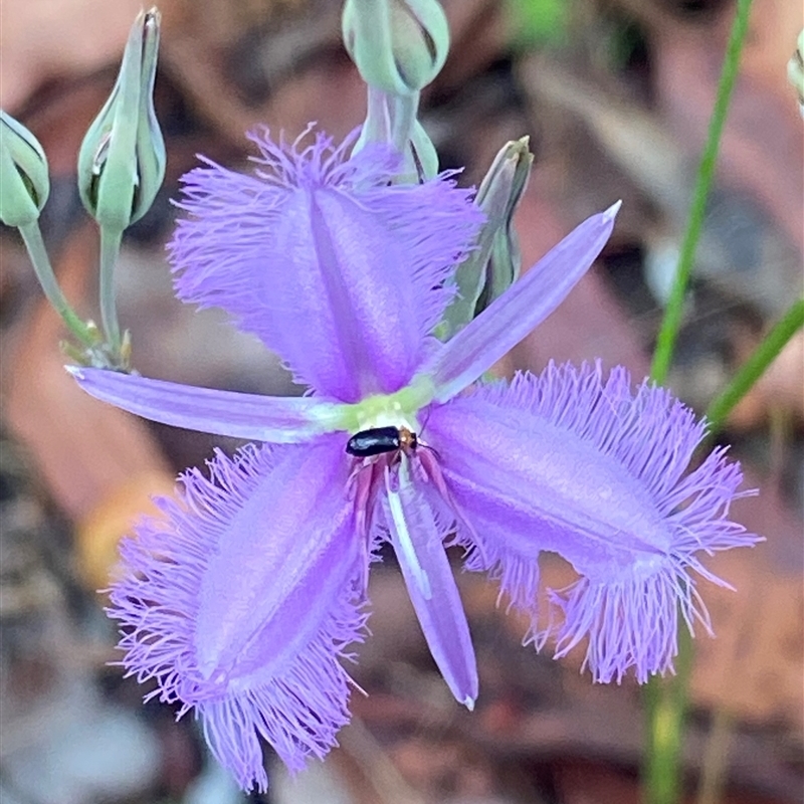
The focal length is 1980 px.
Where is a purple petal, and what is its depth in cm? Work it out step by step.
Location: (249, 603)
Edge pixels: (240, 784), (258, 449)
Apparent span = √((258 − 240)² + (784 − 449)²) = 335 px
Physical span ≈ 1.7 cm
Distance from the camera = focal length × physical span ÷ apparent span = 1980 × 1.7 ÷ 335 = 10.0 cm
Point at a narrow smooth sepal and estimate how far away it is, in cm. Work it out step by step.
Location: (431, 583)
Edge pixels: (403, 454), (469, 708)
Apparent span = √((469 − 403)² + (708 − 454)²) = 262 px
Physical span ≈ 1.3 cm
Distance from the camera = focal length × physical span ÷ apparent span = 1980 × 1.3 ÷ 262 = 9.8 cm
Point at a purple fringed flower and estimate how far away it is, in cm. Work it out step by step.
Location: (429, 491)
Edge pixels: (82, 386), (751, 542)
Apparent span = √((751 − 82)² + (542 − 386)²) = 687 px
Physical span ≈ 3.5 cm
Distance from the camera = focal length × physical span ÷ apparent span = 1980 × 3.5 ÷ 687 = 10.1 cm
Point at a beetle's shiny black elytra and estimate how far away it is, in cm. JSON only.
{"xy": [381, 441], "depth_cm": 9.8}
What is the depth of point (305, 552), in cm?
10.0
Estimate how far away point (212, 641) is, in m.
0.100
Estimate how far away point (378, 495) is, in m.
0.102
